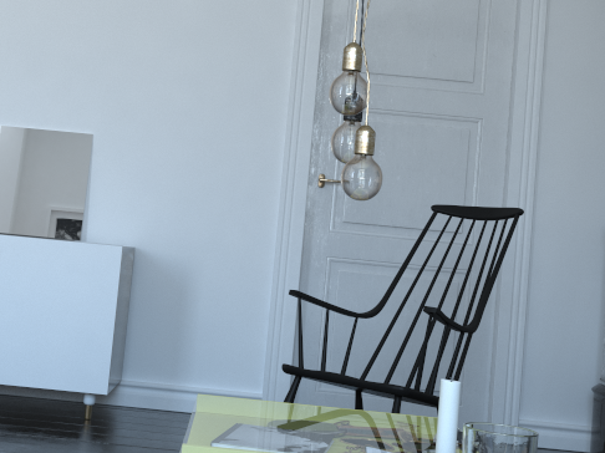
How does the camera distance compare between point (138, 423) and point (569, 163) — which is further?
point (569, 163)

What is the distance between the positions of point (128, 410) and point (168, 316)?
0.46 metres

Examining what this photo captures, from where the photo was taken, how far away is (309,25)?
16.9 feet

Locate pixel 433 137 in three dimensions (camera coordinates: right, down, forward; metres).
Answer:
(0.62, -0.42, 5.23)

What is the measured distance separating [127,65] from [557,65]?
6.64 feet

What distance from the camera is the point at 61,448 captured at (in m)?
3.90

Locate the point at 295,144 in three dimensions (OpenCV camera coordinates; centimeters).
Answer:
(-3, -38, 511)

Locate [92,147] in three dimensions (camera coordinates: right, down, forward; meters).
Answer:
(-0.99, -0.37, 5.09)

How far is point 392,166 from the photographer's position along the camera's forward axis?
5221mm

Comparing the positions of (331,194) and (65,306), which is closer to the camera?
(65,306)

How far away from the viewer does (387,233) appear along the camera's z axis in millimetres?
5219

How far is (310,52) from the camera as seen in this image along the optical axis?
513 cm

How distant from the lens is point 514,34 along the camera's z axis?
5267 millimetres

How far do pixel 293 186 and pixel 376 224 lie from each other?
440 mm

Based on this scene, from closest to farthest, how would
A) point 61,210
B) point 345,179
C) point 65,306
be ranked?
point 345,179, point 65,306, point 61,210

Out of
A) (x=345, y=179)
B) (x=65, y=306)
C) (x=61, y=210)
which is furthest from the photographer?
(x=61, y=210)

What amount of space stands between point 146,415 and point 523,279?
1825mm

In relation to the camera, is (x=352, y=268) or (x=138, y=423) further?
(x=352, y=268)

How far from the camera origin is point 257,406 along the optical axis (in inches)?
248

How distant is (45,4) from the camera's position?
5094 millimetres

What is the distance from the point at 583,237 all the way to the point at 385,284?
3.08 ft

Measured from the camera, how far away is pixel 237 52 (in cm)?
514

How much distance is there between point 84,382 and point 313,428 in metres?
2.46
